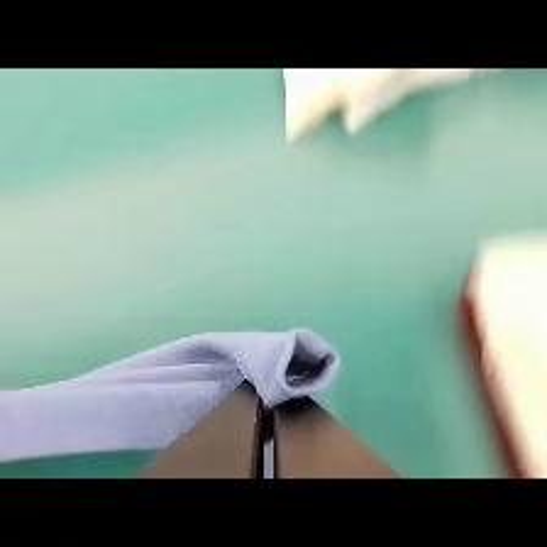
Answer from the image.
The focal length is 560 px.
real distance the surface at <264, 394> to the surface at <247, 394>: 0.2 in
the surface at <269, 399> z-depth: 5.8 in
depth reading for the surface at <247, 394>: 5.8 in
